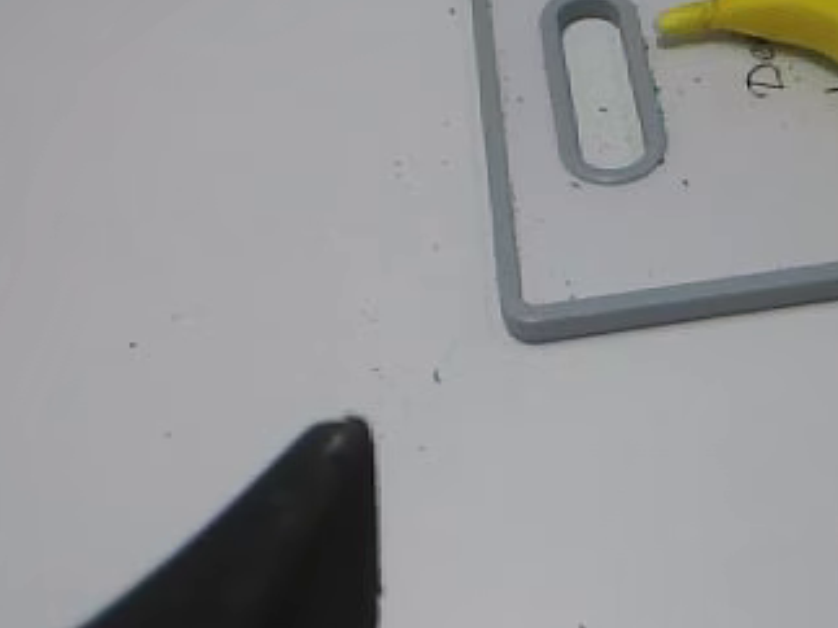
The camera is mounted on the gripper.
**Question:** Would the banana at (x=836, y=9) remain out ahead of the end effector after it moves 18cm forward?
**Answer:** Yes.

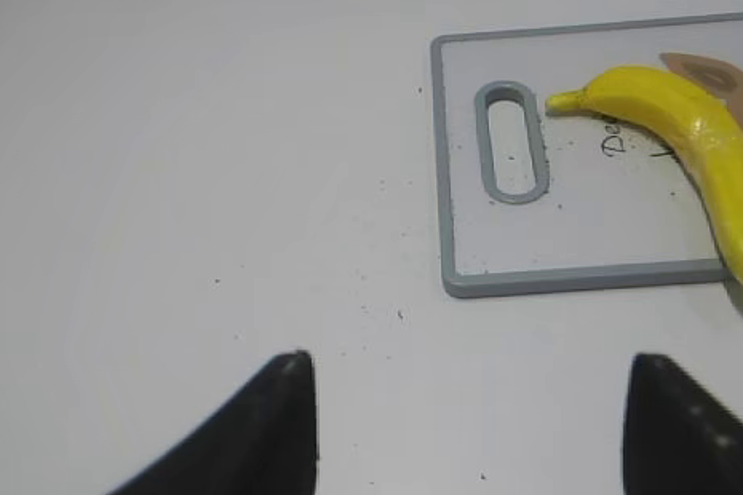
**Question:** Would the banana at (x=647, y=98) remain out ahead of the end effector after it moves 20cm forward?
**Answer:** Yes.

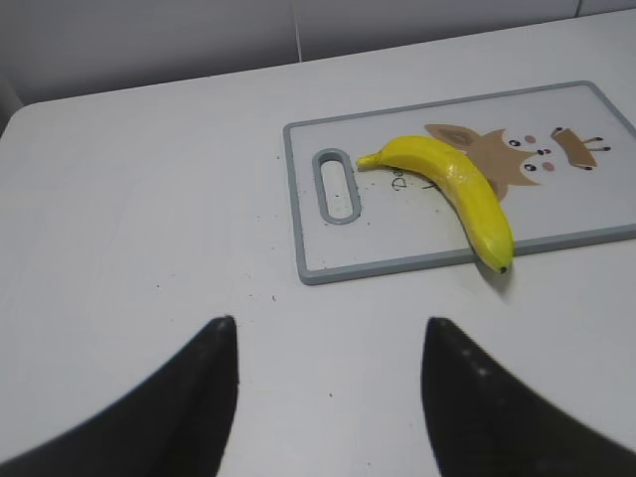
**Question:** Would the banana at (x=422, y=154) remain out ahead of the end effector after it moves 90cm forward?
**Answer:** No.

